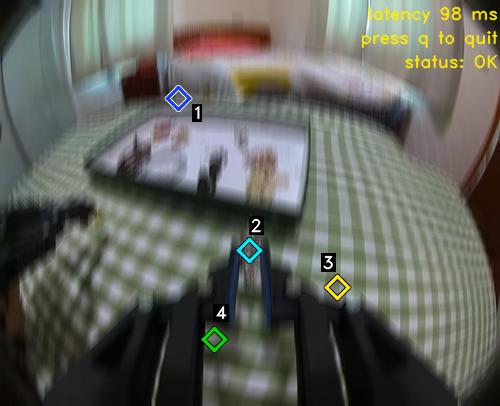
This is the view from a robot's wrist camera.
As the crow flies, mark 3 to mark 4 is 11.3 centimetres.
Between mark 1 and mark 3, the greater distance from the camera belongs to mark 1.
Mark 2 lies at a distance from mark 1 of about 163.6 centimetres.
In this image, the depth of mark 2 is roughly 12.2 centimetres.
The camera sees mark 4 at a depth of 11.8 centimetres.
